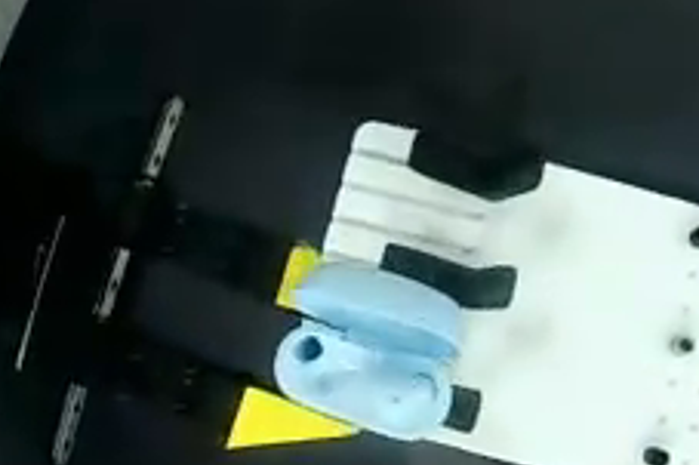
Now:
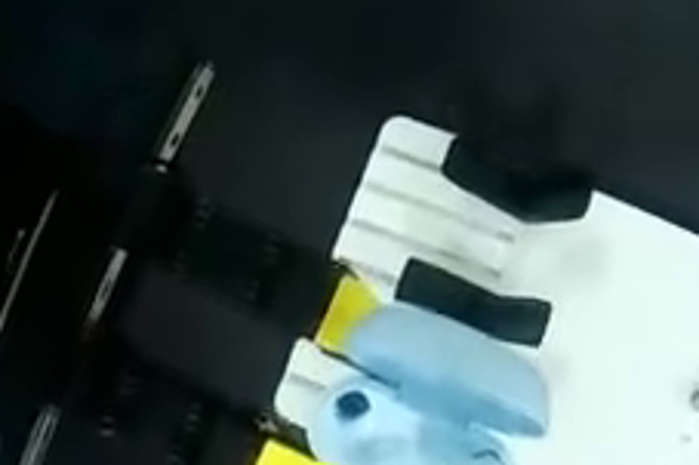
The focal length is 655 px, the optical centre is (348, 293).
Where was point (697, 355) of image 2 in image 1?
[671, 304]
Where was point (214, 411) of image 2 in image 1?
[206, 370]
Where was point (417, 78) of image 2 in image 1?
[385, 85]
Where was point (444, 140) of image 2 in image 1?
[409, 136]
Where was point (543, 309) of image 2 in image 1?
[509, 274]
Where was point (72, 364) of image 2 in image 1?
[92, 344]
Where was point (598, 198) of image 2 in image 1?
[552, 169]
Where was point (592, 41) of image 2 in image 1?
[541, 30]
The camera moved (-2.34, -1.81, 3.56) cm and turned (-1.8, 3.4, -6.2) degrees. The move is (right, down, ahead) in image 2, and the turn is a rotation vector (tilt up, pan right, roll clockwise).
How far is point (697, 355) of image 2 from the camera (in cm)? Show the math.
Match in image 1: (671, 304)
Lens distortion: too large to triangulate
Estimated depth ≈ 29.3 cm
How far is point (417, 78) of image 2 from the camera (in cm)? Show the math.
Match in image 1: (385, 85)
Lens distortion: too large to triangulate
Estimated depth ≈ 32.7 cm
